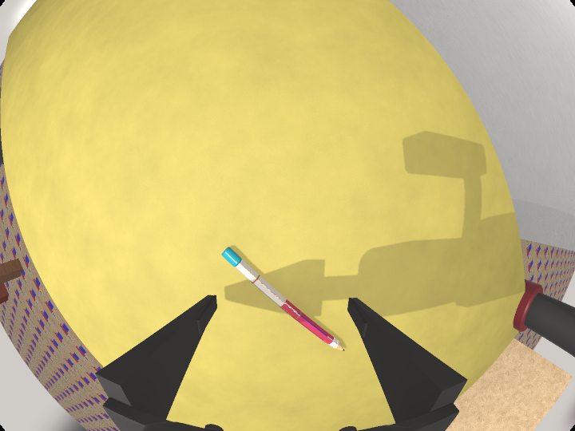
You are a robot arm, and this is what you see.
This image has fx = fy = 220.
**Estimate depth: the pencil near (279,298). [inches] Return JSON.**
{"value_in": 6.2}

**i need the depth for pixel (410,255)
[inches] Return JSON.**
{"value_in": 6.7}

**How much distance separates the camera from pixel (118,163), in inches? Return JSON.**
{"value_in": 5.8}

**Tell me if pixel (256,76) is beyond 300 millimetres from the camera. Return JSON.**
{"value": false}

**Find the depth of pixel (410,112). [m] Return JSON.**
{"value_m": 0.159}

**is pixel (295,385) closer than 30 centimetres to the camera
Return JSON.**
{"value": true}

